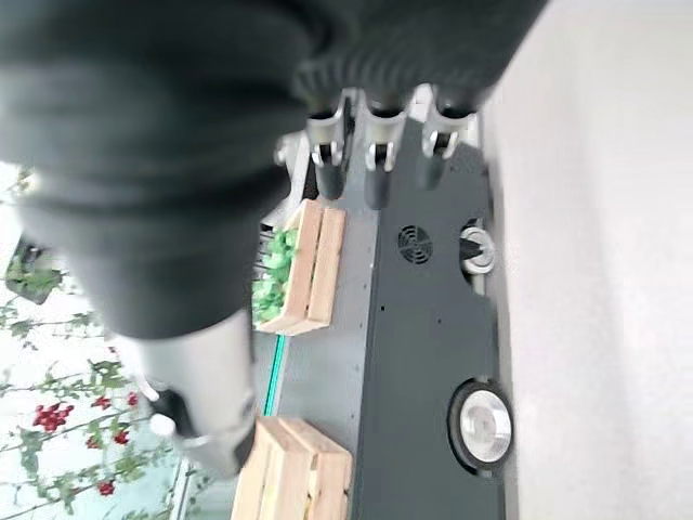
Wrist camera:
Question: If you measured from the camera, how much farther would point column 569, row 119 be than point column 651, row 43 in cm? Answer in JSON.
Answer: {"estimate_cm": 8.9}

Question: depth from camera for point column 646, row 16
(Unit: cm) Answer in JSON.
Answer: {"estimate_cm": 39.2}

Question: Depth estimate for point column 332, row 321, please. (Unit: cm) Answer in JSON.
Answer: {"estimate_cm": 55.7}

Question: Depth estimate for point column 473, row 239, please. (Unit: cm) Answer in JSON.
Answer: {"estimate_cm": 53.6}

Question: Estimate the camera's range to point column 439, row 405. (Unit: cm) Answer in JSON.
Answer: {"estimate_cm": 43.4}

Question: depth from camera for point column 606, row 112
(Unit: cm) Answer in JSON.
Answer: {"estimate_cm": 41.9}

